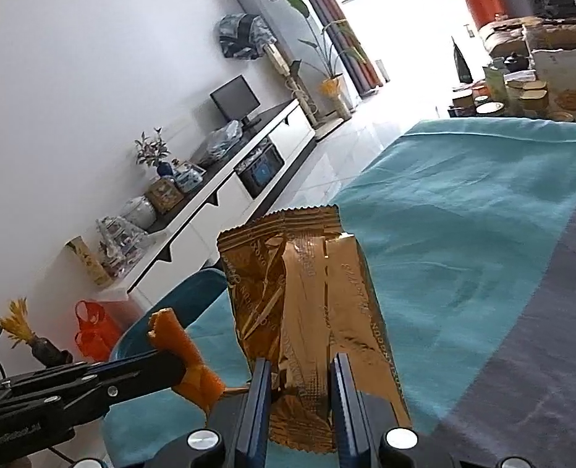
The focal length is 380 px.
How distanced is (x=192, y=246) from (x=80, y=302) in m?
0.62

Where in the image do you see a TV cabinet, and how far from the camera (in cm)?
(227, 182), 206.2 cm

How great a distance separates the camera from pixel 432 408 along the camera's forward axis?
5.27 inches

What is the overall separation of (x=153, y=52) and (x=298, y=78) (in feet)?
4.10

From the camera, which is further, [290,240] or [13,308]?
[13,308]

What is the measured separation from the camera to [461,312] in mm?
171

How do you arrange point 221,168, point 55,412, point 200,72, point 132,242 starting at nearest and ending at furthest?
point 55,412, point 132,242, point 221,168, point 200,72

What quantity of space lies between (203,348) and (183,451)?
20.0 cm

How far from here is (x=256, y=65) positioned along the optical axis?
3020 millimetres

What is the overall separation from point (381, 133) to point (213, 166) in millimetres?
1119

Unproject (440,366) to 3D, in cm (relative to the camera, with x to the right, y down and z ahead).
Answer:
(6.7, 5.7, 15.0)

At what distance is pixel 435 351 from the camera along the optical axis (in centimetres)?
15.8

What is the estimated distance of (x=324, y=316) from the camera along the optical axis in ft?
0.44

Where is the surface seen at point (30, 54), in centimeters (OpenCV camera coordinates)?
(-140.5, -103.1, 157.0)

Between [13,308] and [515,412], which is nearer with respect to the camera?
[515,412]

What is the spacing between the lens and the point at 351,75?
3.26 metres

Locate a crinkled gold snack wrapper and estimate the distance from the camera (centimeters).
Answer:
[308, 293], 14.1 centimeters

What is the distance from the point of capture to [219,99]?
8.385 ft

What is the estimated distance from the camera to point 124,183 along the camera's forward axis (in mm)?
1970
